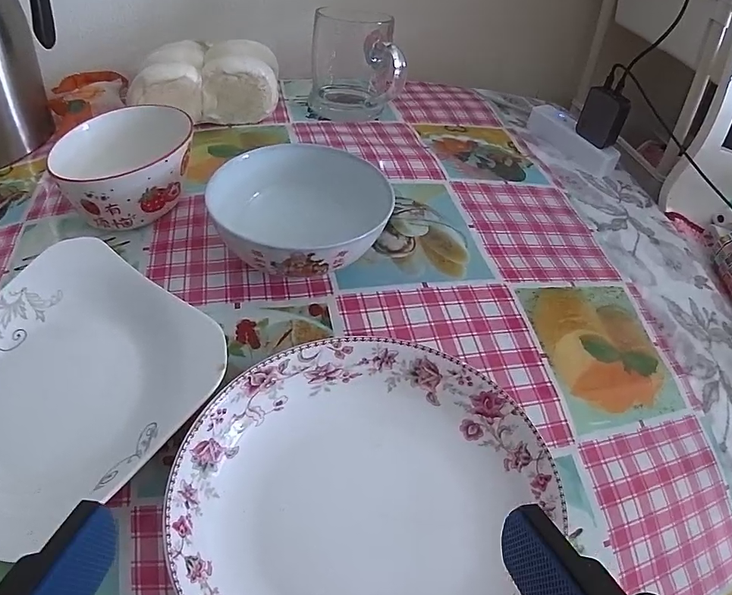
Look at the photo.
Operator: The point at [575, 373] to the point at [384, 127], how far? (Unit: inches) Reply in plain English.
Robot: The distance from the point at [575, 373] to the point at [384, 127] is 12.5 in.
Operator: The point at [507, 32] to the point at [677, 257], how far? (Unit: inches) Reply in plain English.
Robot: The distance from the point at [507, 32] to the point at [677, 257] is 15.7 in.
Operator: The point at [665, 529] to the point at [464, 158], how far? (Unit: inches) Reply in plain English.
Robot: The distance from the point at [665, 529] to the point at [464, 158] is 14.2 in.
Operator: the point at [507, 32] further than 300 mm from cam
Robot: yes
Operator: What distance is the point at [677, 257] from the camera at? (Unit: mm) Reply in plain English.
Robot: In this image, the depth of the point at [677, 257] is roughly 411 mm.
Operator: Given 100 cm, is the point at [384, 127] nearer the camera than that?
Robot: yes
